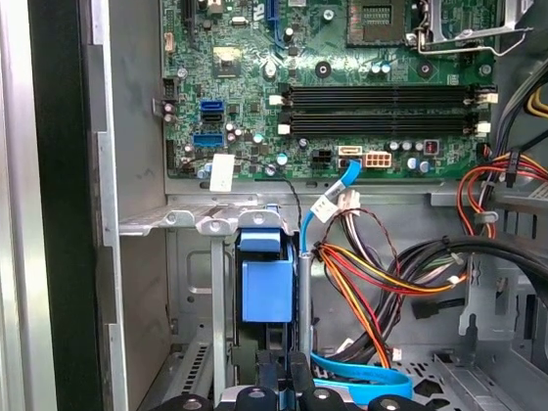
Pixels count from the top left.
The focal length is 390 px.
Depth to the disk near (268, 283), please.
16.4 cm
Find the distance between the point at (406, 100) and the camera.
29.2 cm
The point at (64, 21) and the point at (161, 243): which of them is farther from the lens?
the point at (161, 243)
